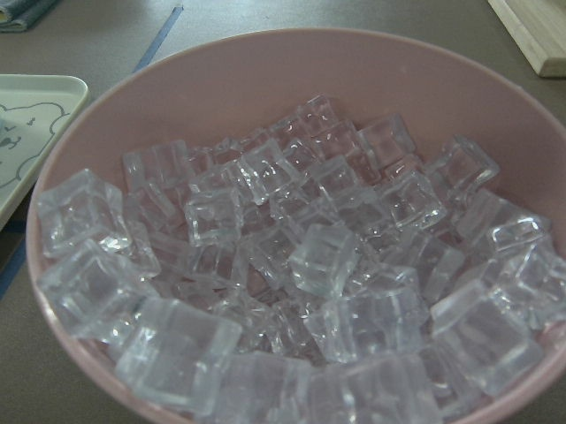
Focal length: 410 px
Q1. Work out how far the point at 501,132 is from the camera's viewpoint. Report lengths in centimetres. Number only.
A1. 18.9

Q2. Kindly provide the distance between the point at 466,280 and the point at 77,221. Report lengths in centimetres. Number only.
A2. 14.6

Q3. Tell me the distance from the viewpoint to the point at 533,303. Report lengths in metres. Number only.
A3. 0.129

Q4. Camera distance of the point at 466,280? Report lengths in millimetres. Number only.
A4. 164

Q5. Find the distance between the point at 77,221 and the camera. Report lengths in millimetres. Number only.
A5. 138

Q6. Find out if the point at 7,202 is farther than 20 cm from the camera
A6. yep

